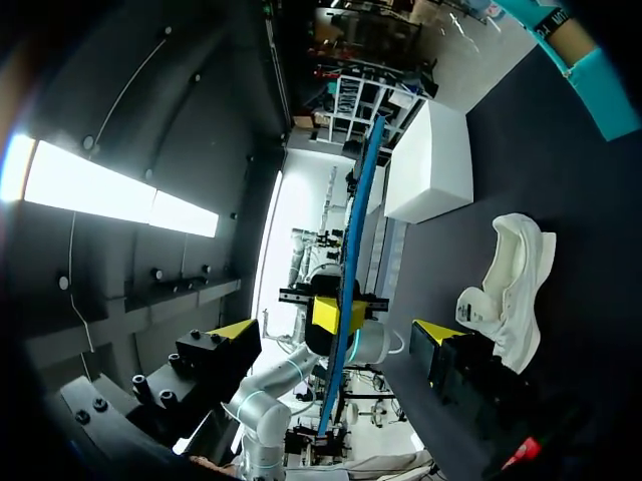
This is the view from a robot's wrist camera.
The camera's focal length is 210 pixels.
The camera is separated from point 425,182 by 1.5 feet.
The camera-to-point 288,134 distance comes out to 16.0 feet.
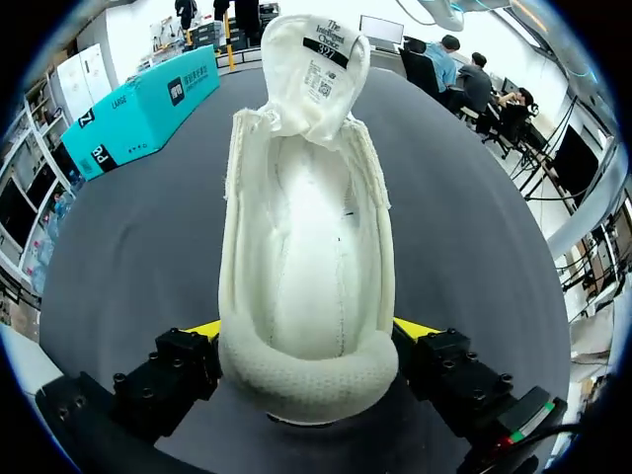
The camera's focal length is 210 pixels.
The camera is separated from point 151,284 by 0.5 feet.
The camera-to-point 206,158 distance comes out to 0.8 feet.
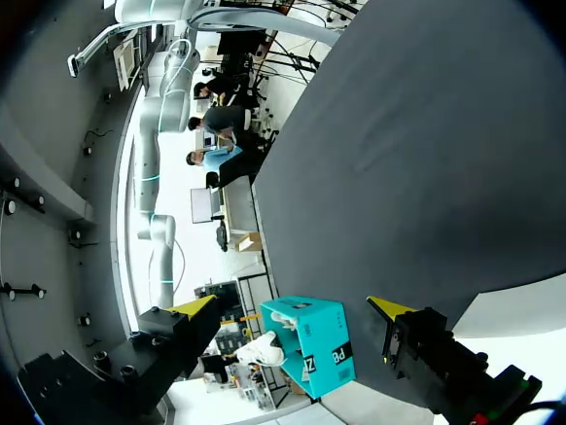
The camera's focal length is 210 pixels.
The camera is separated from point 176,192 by 10.7 feet.
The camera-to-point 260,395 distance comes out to 7.8 feet.
